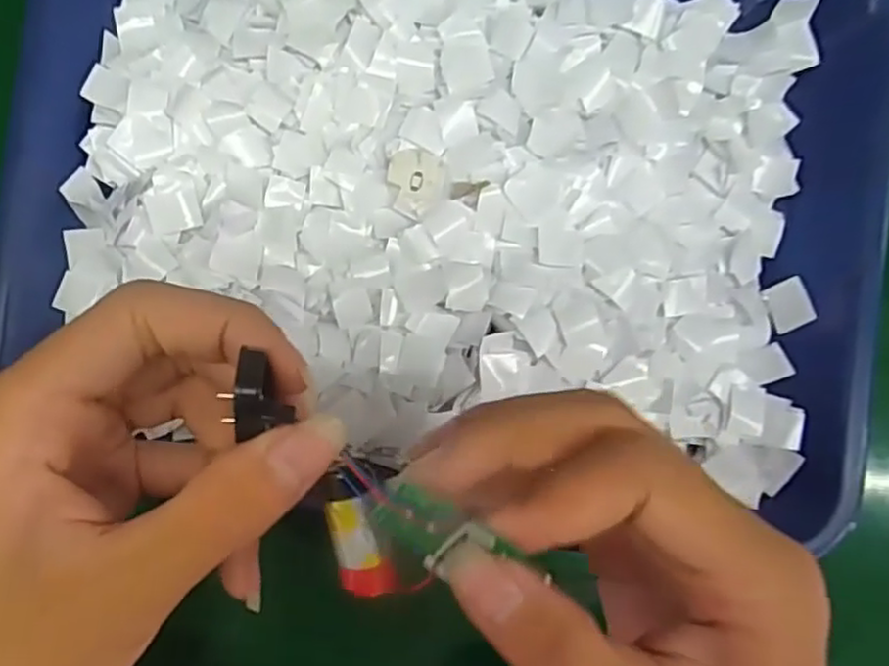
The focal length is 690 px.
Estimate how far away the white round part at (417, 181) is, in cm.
27.4
